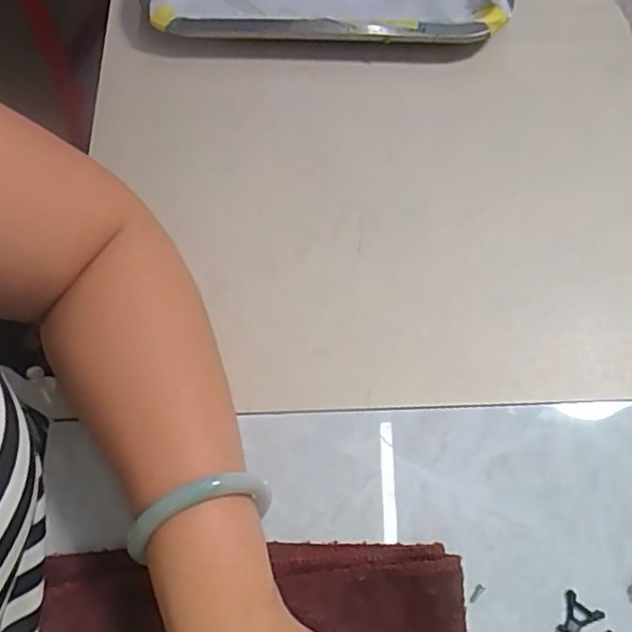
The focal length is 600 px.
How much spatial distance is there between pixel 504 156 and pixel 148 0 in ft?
0.906

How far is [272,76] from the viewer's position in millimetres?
458

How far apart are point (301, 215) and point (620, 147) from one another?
0.223m

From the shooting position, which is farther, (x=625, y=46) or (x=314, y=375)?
(x=625, y=46)

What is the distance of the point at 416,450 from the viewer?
1.088 feet

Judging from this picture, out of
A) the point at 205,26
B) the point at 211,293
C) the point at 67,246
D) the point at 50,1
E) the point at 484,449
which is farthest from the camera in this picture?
the point at 50,1

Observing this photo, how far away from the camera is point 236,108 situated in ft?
1.519

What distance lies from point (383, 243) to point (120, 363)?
0.610ft

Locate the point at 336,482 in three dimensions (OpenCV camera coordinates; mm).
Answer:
(11, 91, 325)

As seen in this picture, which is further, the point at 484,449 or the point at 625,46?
the point at 625,46

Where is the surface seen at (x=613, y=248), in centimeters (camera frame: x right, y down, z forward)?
(19.6, -4.4, 38.7)

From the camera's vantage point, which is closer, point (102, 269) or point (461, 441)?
point (102, 269)

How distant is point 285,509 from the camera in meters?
0.320

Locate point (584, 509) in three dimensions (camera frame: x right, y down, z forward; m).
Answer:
(0.147, 0.106, 0.317)

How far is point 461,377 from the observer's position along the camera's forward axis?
0.351m

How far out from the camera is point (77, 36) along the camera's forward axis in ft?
3.621

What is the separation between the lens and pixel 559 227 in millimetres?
386

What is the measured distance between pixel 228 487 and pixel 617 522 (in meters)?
0.210

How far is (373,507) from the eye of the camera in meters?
0.318

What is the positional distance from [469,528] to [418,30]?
1.088 feet

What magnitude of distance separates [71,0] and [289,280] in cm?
93.0

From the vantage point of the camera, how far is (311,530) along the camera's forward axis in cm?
31.5

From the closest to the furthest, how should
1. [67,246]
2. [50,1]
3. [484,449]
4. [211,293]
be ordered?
[67,246] < [484,449] < [211,293] < [50,1]
